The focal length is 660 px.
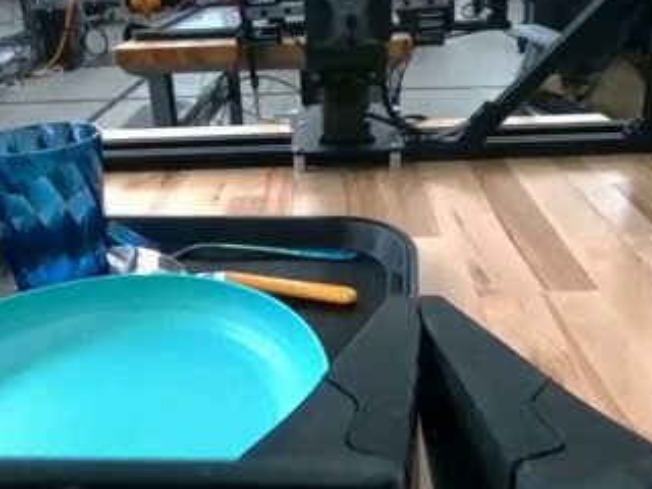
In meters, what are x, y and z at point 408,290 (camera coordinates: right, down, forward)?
(0.058, 0.031, 0.457)

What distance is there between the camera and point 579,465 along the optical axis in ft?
0.183

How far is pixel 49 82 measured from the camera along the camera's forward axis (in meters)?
5.119

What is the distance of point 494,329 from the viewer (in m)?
0.437

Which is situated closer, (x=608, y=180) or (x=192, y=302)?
(x=192, y=302)

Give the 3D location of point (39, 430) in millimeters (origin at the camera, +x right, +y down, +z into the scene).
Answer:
(-153, 100, 367)

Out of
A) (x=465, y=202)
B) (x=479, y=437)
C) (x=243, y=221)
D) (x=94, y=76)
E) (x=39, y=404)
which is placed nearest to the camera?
(x=479, y=437)

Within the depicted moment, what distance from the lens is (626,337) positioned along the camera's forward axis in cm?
41.8

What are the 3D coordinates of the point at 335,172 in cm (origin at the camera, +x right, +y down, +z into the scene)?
(1.1, -8.2, 74.1)

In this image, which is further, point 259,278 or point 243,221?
point 243,221

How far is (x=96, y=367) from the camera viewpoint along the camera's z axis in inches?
16.36

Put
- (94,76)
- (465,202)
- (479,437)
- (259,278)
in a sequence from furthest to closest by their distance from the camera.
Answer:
1. (94,76)
2. (465,202)
3. (259,278)
4. (479,437)

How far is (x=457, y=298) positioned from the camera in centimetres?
47.6

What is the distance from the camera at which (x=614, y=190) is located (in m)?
0.647

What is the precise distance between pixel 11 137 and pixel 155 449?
279 mm

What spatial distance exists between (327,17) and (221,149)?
27.2 centimetres

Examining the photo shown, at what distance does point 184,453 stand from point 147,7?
611.4 cm

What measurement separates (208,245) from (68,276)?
0.375ft

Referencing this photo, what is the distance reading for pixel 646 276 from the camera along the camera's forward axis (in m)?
0.488

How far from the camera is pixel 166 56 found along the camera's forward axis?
5.571ft

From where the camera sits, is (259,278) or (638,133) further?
(638,133)

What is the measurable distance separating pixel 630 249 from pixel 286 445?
53.2cm

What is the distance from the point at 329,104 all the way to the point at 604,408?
479 millimetres
